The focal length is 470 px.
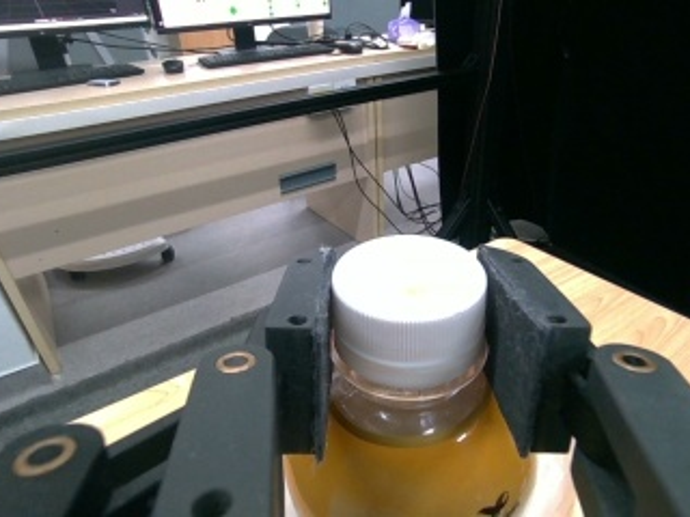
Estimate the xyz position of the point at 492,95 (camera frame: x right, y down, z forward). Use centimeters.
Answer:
(44.5, -49.0, 139.3)

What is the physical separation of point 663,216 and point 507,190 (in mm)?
481

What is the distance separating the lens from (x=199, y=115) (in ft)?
3.37

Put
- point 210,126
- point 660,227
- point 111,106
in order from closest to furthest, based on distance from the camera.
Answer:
point 210,126, point 111,106, point 660,227

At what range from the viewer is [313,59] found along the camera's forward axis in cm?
151.4

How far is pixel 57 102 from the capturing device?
113.2 cm

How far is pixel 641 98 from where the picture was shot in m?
1.22

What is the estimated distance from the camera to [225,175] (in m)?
1.44

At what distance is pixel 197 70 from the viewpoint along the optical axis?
1.42m

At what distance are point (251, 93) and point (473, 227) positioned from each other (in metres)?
0.83

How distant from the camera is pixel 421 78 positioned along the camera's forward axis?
1.27m

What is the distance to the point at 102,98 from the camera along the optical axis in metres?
1.17

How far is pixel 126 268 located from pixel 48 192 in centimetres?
72.6

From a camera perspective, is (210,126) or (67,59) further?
(67,59)

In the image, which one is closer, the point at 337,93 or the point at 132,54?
the point at 337,93

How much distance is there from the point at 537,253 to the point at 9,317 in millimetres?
1310

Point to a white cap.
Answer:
(410,294)

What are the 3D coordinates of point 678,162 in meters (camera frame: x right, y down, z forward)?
(0.867, -0.250, 1.188)
